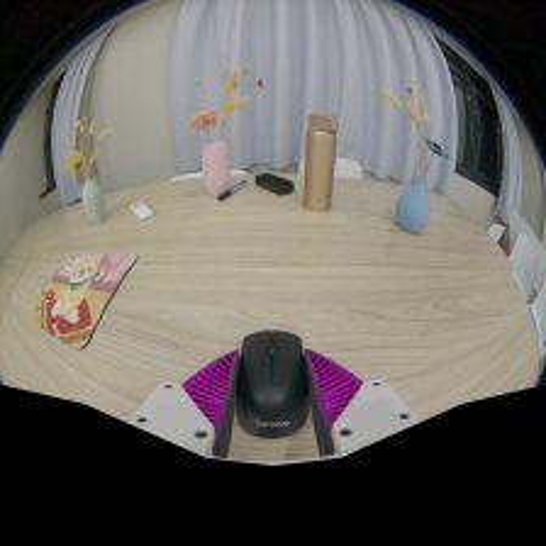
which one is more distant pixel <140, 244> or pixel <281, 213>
My answer is pixel <281, 213>.
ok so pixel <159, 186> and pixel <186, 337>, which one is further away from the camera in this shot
The more distant is pixel <159, 186>.
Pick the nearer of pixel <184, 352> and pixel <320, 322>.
Pixel <184, 352>.
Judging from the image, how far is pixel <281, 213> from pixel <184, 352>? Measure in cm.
Best guess: 33.9 cm.
